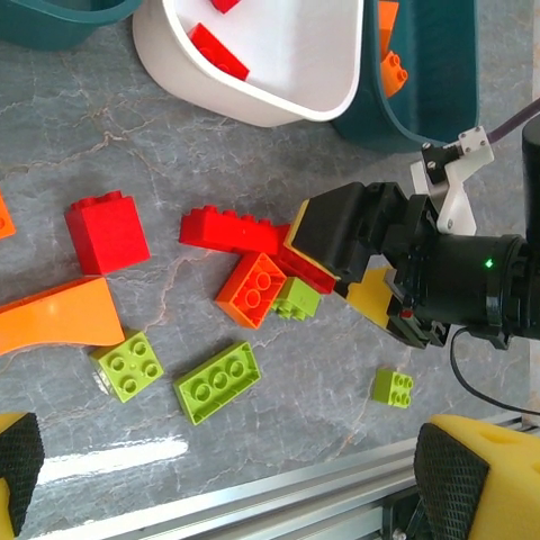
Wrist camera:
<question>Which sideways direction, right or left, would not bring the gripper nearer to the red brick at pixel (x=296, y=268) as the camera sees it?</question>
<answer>left</answer>
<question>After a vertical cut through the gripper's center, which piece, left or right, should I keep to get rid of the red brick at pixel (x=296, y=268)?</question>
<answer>left</answer>
